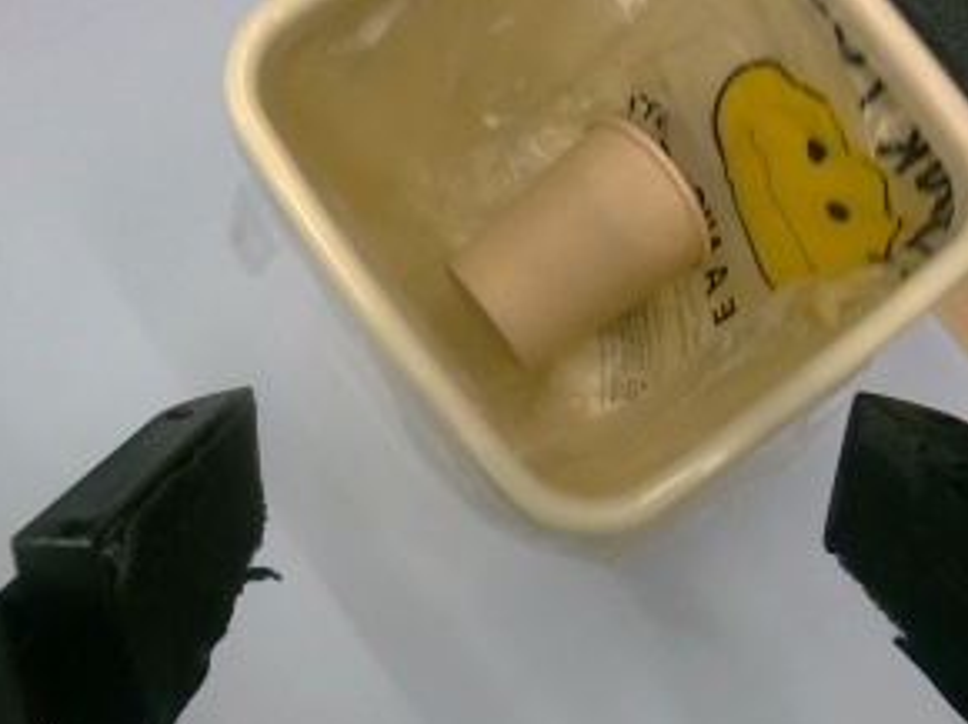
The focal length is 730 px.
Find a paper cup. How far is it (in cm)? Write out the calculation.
Position in the image: (599, 235)
Edge pixels: (487, 319), (676, 170)
Span in pixels = sqrt((676 - 487)^2 + (319 - 170)^2) = 241 px
True span: about 8.3 cm
Depth = focal length * true span / span in pixels = 730 * 8.3 / 241 = 25.1 cm
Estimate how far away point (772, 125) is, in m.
0.23
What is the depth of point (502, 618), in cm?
29.8
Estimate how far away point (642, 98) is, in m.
0.27
